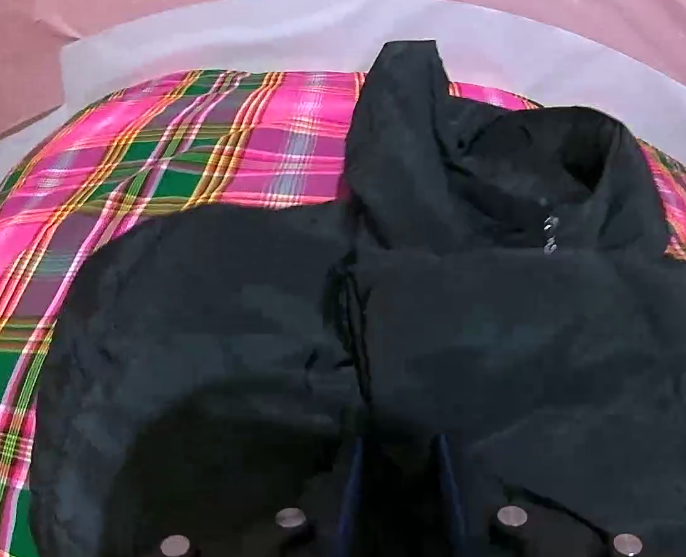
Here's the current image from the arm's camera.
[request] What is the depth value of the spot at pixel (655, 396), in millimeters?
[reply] approximately 114 millimeters
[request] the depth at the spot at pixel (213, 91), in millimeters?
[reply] approximately 488 millimeters
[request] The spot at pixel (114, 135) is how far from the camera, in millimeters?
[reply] approximately 379 millimeters
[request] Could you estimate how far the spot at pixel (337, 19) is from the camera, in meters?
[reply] approximately 0.522 meters
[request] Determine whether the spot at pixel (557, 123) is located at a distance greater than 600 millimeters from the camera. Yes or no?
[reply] no
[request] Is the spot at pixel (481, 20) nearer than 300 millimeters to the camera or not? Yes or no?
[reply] no
